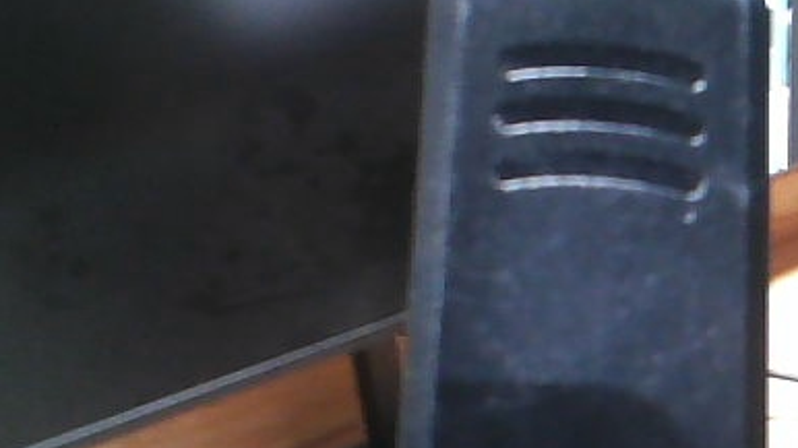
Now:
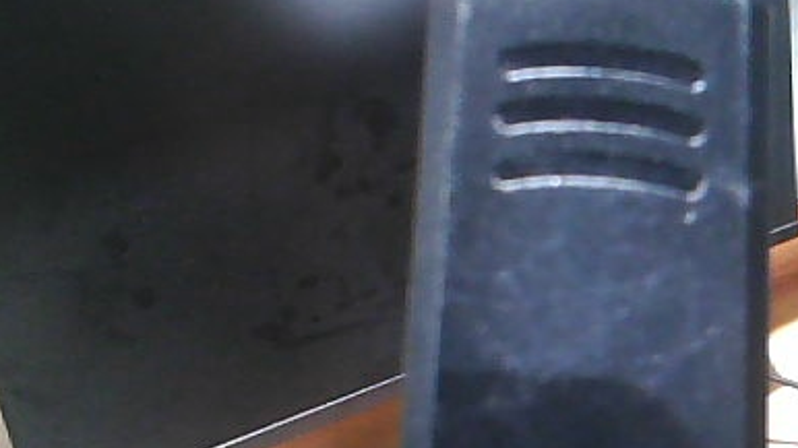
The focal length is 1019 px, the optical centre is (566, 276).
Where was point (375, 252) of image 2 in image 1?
[298, 230]
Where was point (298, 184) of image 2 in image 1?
[223, 167]
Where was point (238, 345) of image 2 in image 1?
[169, 314]
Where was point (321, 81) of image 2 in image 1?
[243, 73]
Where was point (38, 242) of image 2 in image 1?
out of view
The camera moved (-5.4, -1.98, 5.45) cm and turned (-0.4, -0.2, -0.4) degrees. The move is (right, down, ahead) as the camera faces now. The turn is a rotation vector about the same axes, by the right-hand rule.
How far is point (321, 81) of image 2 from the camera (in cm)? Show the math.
Same point in image 1: (243, 73)
Lens distortion: small
With the camera's turn undone = (243, 73) rotated by (0.4, 0.2, 0.4) degrees = (248, 64)
Shift in x = 248 − 321 = -73 px
Pixels from centre = 248 − 566 = -318 px
Depth = (focal length × move right − pixels from centre × move ahead) / shift = (1019 × (-5.4) − (-318) × 5.45) / (-73) = (-5502.6 − (-1733.1)) / (-73) = -3769.5 / (-73) = 51.6 cm
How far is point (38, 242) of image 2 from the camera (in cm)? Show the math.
Same point in image 1: out of view, so can't triangulate
Depth by eye ≈ 46.1 cm
